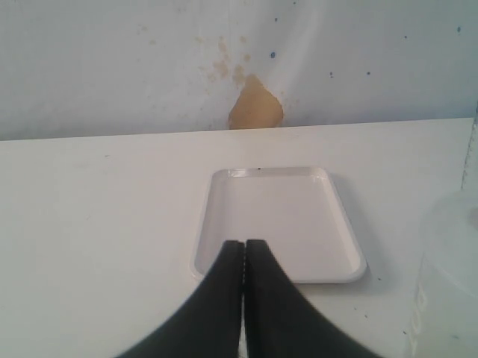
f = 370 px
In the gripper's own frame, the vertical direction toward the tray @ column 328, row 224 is down.
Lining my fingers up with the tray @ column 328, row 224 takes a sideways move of 108 millimetres to the right.
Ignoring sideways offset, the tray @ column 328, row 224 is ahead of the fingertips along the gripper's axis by 286 millimetres.
